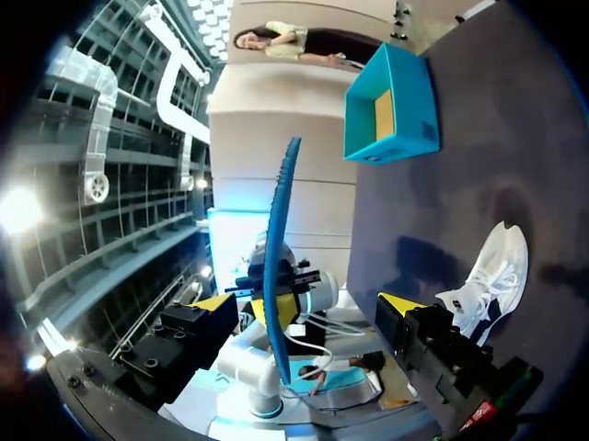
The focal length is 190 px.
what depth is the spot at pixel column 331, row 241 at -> 2.240 metres
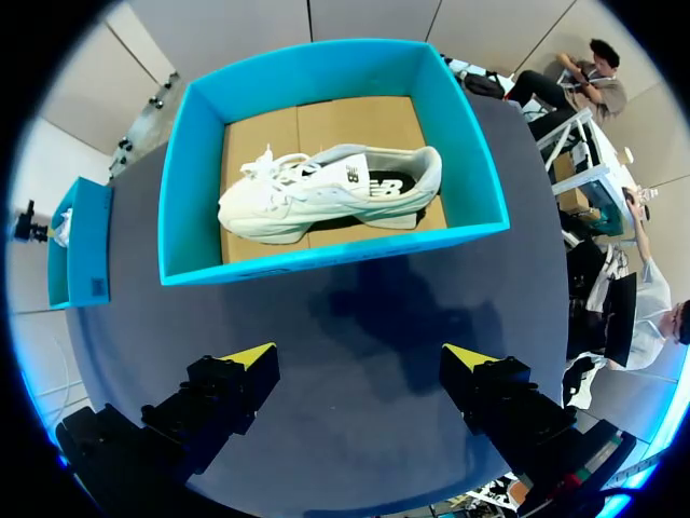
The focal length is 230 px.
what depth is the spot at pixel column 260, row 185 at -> 0.243 metres
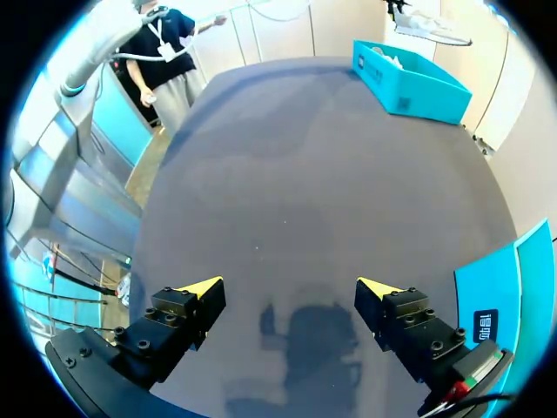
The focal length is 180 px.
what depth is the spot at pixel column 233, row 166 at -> 0.358 metres
